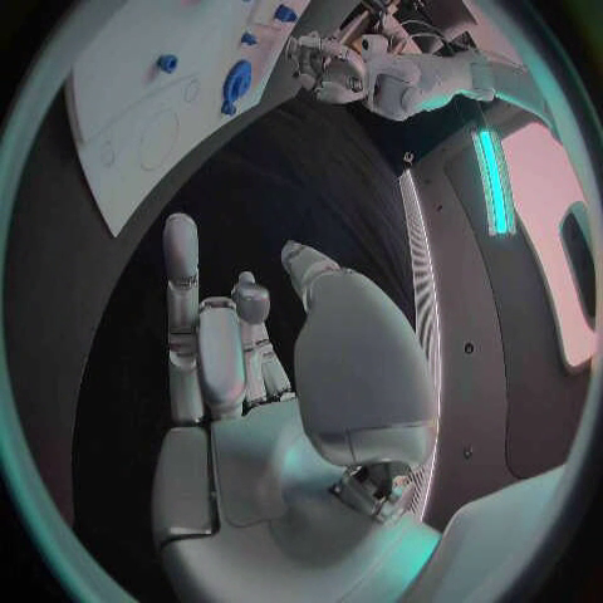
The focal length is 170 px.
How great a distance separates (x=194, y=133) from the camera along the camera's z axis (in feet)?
0.571
